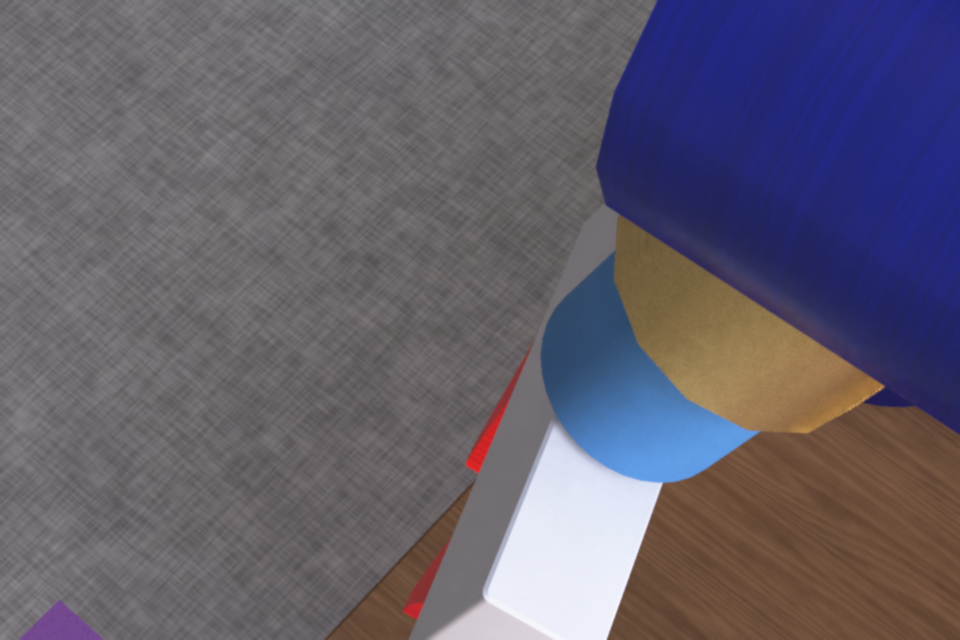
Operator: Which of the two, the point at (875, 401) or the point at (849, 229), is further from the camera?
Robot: the point at (875, 401)
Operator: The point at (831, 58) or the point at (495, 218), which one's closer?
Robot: the point at (831, 58)
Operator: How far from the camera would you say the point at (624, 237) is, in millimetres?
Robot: 447 mm
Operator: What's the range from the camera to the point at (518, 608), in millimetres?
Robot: 467 mm
